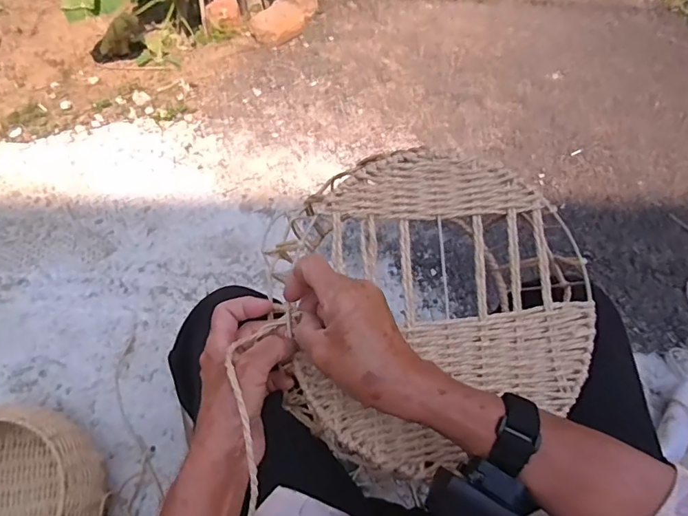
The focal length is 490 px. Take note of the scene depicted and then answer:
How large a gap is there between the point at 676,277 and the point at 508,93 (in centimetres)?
82.7

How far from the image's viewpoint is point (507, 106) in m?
1.717

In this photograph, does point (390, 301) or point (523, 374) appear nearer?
point (523, 374)

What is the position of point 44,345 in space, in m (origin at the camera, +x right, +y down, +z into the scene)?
(-0.592, 0.172, 0.932)

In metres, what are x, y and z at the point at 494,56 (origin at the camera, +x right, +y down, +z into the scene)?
(0.577, -0.777, 1.913)

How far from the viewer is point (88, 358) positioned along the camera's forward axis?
924mm

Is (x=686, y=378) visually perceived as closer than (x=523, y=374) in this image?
No

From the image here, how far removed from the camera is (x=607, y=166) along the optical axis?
1.578 meters

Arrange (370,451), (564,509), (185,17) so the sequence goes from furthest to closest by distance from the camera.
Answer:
(185,17), (370,451), (564,509)

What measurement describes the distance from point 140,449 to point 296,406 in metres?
0.540

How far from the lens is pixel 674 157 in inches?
65.88

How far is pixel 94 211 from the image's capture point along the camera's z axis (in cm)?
116.5

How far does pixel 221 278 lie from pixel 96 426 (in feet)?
1.263

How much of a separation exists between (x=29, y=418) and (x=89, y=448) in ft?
0.331

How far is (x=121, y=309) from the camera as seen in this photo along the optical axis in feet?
3.286

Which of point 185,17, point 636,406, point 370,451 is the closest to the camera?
point 370,451

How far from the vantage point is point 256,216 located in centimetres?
121.2

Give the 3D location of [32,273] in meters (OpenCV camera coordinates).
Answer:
(-0.678, 0.034, 1.026)

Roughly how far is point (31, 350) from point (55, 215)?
1.224ft

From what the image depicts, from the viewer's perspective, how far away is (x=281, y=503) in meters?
0.381

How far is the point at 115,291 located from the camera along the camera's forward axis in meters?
1.025

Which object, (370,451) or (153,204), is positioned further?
(153,204)

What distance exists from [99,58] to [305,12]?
2.556ft
